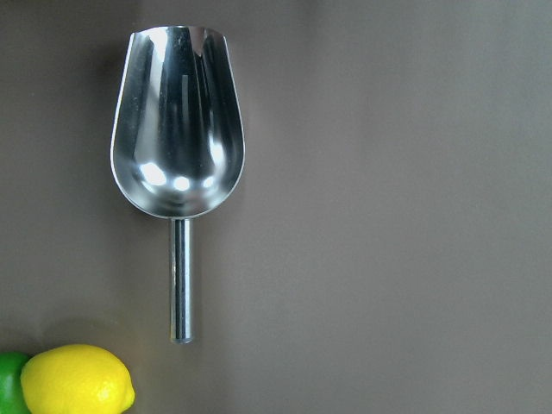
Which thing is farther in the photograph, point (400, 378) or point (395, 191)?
point (400, 378)

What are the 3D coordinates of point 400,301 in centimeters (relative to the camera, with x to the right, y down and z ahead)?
(11.1, 8.6, 36.0)

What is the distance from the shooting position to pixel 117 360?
14.11 inches

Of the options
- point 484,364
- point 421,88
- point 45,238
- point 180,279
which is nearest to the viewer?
point 180,279

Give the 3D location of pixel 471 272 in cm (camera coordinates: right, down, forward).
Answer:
(17.3, 5.9, 35.5)

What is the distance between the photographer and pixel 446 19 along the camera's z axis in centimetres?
31.3

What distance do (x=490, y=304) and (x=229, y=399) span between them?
257 mm

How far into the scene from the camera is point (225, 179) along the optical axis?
1.000 ft

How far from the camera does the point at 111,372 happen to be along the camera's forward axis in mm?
336

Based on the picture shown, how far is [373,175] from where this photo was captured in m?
0.337

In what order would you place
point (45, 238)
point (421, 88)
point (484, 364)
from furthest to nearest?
point (484, 364) → point (45, 238) → point (421, 88)

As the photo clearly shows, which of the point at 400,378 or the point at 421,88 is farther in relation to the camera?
the point at 400,378

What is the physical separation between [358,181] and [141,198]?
0.175 metres

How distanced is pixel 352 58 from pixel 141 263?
24.9 centimetres

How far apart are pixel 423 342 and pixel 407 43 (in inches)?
10.33

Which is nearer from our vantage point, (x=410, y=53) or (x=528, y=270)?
(x=410, y=53)

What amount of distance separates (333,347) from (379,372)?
0.169ft

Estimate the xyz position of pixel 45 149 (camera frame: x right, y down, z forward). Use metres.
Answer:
(-0.193, -0.047, 0.332)

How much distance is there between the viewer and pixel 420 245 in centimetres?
35.0

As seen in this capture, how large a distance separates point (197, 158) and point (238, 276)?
0.114 meters

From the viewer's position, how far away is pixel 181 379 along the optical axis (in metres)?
0.374

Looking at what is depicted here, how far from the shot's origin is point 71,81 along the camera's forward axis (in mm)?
321

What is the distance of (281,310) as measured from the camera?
361 millimetres
